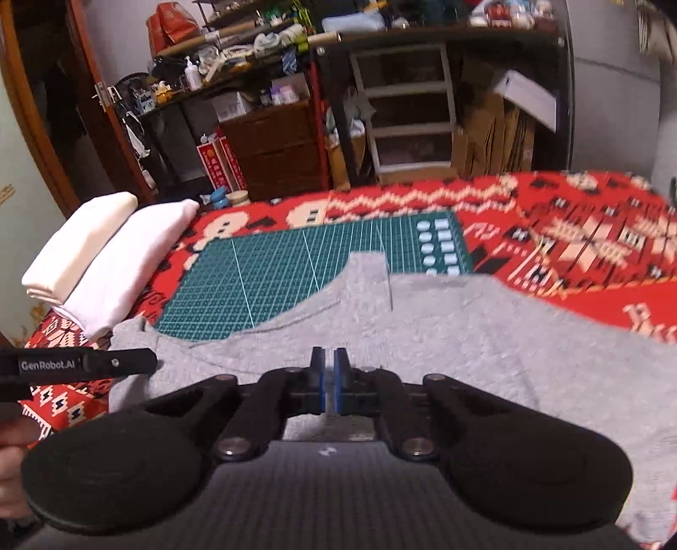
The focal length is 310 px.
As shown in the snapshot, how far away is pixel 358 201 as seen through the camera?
1.267ft

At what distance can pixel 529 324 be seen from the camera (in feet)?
0.587

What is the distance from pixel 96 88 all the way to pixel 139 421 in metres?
1.973

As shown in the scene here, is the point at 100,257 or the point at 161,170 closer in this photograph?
the point at 100,257

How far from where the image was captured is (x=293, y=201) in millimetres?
429

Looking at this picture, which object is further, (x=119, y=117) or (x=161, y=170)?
(x=161, y=170)

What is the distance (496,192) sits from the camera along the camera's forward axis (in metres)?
0.329

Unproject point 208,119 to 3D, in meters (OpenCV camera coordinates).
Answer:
(-0.788, -1.069, 1.800)

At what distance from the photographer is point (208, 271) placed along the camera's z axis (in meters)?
0.342

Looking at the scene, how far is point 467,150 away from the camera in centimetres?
122.8

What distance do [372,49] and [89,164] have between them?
98.36 inches

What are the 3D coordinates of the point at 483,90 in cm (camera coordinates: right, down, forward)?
(68.3, -81.9, 106.0)

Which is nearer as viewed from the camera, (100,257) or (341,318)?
(341,318)

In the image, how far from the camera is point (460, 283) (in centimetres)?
22.2

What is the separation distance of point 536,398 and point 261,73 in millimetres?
1666

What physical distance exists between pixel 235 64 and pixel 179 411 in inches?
61.74

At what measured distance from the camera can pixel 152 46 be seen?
128.7cm

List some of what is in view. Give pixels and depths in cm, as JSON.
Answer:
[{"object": "wooden drawer chest", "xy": [275, 148], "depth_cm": 144.0}, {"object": "garment", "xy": [465, 338], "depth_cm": 18.9}]
